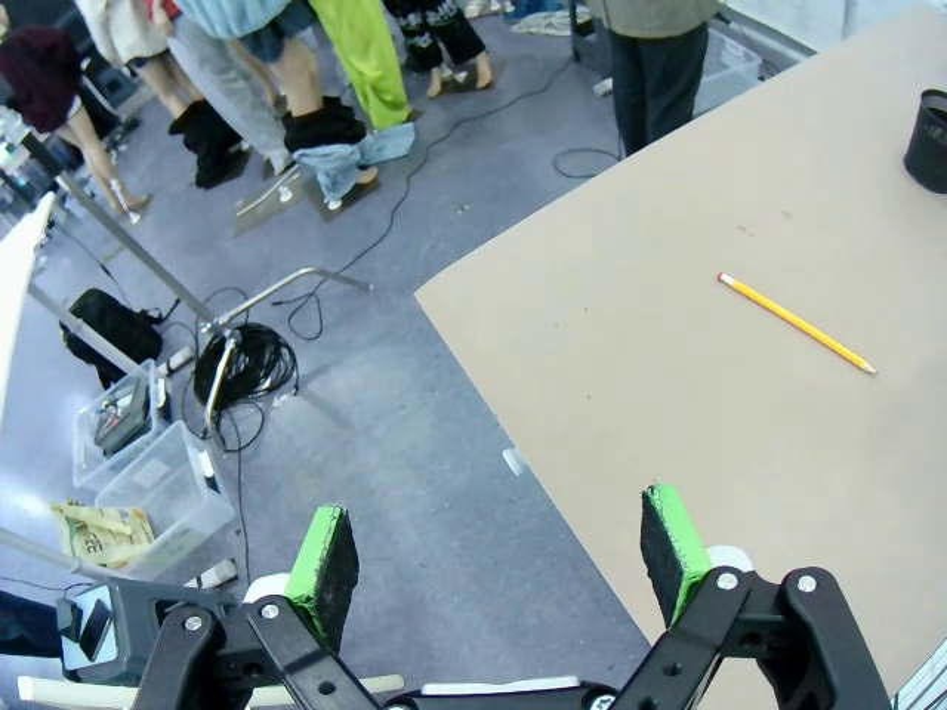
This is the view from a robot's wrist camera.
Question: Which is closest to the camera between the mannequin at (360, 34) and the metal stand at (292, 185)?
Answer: the mannequin

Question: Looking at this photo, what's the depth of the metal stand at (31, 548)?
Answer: 0.993 metres

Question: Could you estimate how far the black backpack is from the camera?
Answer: 2.005 metres

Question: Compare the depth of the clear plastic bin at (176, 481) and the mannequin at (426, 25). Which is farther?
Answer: the mannequin

